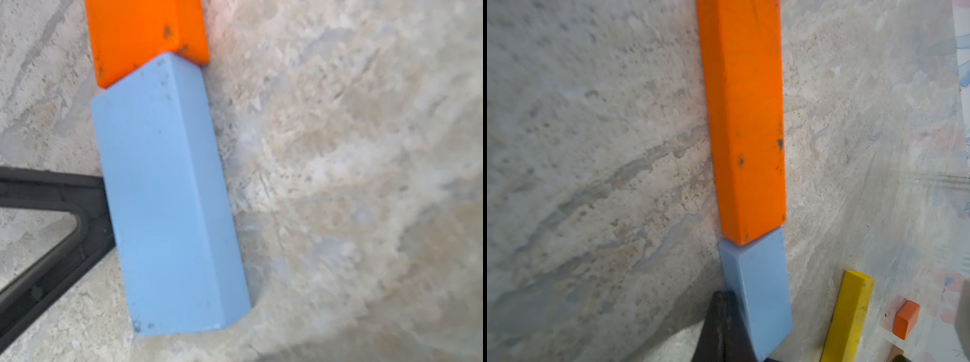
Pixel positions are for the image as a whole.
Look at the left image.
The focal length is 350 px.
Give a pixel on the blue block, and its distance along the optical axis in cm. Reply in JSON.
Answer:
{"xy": [169, 195], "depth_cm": 8.2}

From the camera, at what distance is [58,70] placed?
0.122 meters

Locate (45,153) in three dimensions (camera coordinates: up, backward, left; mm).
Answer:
(9, -125, 73)

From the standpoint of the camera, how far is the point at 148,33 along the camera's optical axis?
0.281 feet

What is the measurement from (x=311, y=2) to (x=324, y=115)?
2.3 centimetres

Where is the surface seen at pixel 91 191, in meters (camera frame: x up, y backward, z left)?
(-0.003, -0.094, 0.042)

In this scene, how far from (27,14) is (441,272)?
15.2 cm

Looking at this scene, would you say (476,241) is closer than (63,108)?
Yes

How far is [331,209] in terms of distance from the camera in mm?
80

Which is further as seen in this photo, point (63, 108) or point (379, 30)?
point (63, 108)

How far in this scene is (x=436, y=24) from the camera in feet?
0.241

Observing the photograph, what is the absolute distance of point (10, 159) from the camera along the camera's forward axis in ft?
0.442

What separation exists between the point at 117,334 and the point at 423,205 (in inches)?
3.66

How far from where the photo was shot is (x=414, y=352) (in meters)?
0.072

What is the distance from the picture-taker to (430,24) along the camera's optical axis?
0.243ft

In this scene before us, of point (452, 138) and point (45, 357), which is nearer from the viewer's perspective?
point (452, 138)

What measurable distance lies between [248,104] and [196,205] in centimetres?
2.8

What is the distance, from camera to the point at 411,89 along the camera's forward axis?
75 mm
